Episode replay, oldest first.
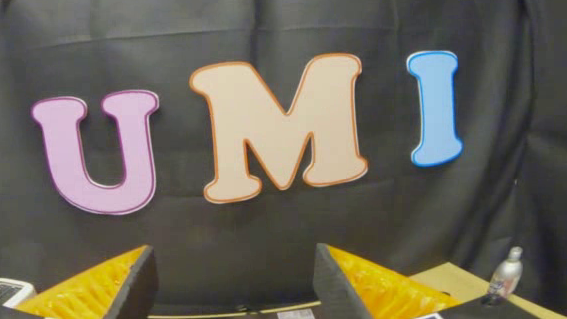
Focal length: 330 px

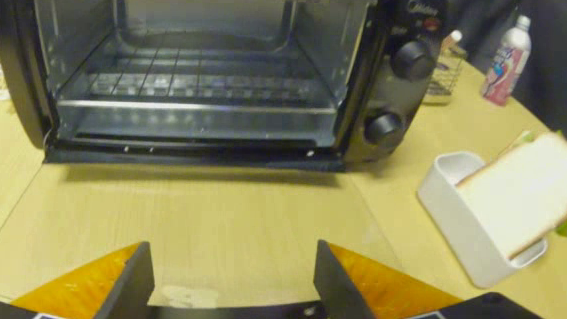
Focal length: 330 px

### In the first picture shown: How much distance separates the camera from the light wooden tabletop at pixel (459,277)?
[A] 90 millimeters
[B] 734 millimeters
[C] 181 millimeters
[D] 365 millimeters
[B] 734 millimeters

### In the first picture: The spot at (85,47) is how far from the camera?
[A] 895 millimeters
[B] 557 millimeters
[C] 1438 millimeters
[B] 557 millimeters

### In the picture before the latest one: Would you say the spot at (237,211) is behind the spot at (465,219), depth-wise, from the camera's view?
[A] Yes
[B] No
[B] No

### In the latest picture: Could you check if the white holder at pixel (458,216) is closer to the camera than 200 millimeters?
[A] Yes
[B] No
[B] No

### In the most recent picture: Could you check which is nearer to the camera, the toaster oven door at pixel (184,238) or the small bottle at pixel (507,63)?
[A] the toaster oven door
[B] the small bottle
[A] the toaster oven door

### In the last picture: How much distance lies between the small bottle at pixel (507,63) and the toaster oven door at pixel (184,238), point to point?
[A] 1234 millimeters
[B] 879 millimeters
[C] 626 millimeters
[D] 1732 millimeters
[C] 626 millimeters

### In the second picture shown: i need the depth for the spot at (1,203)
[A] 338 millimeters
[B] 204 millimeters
[B] 204 millimeters

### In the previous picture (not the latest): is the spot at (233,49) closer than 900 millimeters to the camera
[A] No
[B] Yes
[B] Yes

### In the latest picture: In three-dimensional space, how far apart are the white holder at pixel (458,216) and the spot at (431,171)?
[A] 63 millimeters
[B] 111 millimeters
[A] 63 millimeters

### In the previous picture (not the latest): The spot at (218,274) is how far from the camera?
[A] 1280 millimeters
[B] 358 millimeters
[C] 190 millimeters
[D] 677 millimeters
[D] 677 millimeters

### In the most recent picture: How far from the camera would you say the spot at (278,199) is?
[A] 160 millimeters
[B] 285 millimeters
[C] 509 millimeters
[B] 285 millimeters

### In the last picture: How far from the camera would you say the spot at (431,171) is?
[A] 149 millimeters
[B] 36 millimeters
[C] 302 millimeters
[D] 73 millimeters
[C] 302 millimeters

